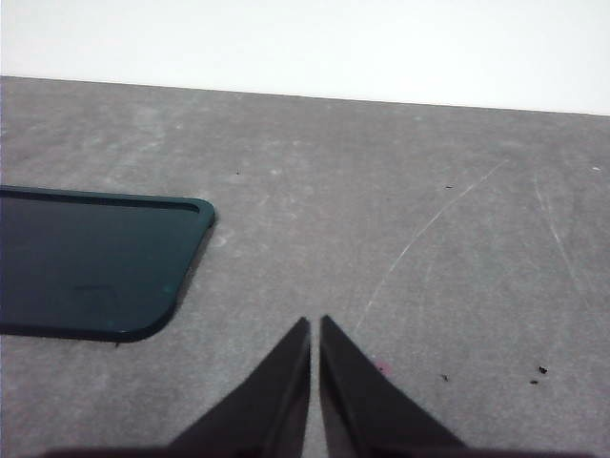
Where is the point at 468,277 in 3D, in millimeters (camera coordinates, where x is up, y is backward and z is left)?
(-38, -333, -121)

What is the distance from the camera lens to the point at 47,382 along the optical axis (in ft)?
0.77

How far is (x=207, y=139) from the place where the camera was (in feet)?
1.72

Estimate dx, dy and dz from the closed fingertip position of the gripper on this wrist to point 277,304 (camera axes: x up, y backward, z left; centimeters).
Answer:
(-2.4, -17.3, 2.5)

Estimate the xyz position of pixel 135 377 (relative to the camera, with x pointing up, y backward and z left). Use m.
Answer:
(-0.084, -0.242, 0.099)

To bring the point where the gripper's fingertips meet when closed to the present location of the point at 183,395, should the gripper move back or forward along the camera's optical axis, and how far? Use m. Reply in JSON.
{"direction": "forward", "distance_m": 0.111}

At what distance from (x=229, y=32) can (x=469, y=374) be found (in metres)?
0.58

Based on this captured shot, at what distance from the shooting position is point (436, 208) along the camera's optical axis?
0.42 m

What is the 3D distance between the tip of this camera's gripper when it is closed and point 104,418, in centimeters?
16.0

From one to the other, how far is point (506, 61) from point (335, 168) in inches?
14.04

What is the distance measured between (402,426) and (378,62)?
650mm

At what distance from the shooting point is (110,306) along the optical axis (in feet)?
0.92

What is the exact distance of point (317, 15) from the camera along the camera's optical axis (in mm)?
621

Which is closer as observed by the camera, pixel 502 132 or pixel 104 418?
pixel 104 418

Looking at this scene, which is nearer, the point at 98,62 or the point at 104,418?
the point at 104,418

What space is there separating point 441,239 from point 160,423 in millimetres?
261

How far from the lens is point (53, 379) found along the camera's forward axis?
0.780 feet

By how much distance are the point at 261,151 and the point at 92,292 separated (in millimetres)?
269

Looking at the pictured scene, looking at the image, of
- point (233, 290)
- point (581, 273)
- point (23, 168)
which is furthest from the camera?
point (23, 168)

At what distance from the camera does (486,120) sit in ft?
2.12

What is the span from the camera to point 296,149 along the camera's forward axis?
51.8 centimetres

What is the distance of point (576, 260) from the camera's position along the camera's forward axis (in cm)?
36.2

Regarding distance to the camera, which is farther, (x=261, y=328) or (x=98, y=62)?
(x=98, y=62)

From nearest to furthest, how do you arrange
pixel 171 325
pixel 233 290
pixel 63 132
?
1. pixel 171 325
2. pixel 233 290
3. pixel 63 132

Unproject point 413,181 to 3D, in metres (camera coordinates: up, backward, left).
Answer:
(0.050, -0.465, -0.109)

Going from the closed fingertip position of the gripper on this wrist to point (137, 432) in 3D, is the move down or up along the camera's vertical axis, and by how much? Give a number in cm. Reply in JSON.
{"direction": "down", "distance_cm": 7.3}

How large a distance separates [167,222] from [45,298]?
11.0 cm
